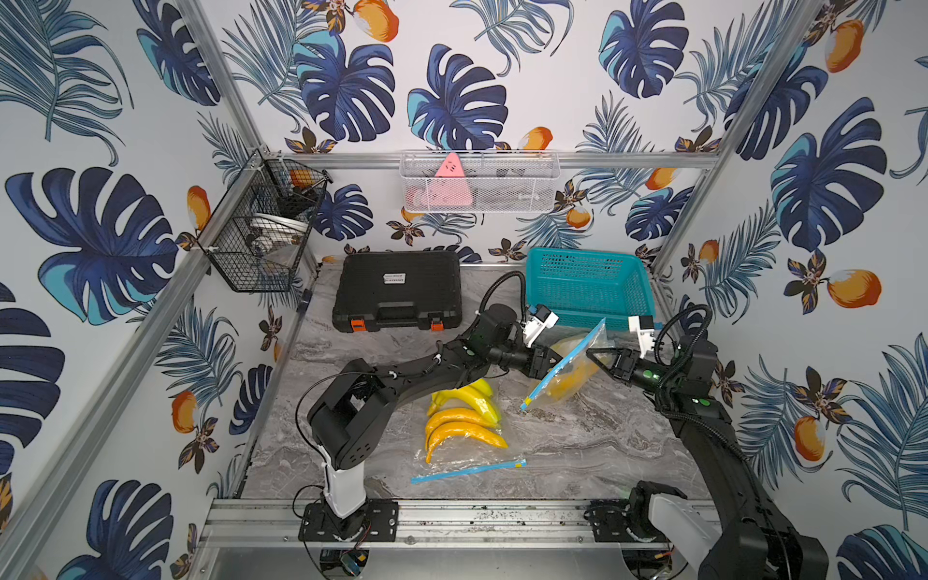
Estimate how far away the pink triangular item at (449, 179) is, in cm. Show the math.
Opposite edges: (449, 153), (449, 205)
Physical size ≈ 12.8 cm
Size in pixels = 205 - 153 = 52 px
Focal length ≈ 360 px
Distance from the camera = focal length * physical size / size in pixels = 360 * 12.8 / 52 = 88.6 cm
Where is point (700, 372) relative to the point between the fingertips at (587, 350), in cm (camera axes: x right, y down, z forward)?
13.9, 2.0, -15.9
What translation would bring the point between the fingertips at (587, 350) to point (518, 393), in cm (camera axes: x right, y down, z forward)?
-12.3, 13.5, 17.8
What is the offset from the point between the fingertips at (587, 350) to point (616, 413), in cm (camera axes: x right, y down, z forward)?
12.3, 17.8, 14.3
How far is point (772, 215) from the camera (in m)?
0.794
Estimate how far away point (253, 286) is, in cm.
79.8
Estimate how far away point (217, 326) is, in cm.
80.3
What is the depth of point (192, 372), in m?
0.721
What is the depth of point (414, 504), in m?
0.793
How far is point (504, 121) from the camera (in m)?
0.889
